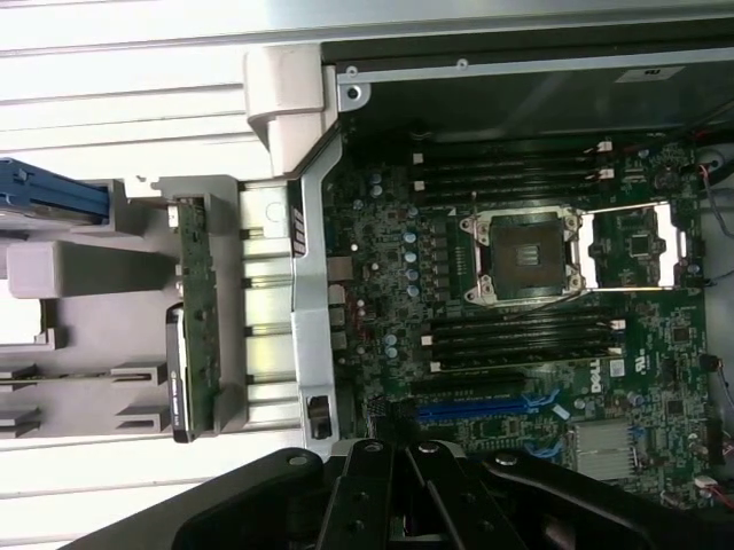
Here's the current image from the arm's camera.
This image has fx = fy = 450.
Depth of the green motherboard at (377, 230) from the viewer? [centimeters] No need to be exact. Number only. 35
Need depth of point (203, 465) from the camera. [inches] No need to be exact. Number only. 15
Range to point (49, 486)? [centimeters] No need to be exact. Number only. 37
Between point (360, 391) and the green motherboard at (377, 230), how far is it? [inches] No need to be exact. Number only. 5
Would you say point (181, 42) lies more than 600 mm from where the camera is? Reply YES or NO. NO.
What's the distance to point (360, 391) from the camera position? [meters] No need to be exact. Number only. 0.35
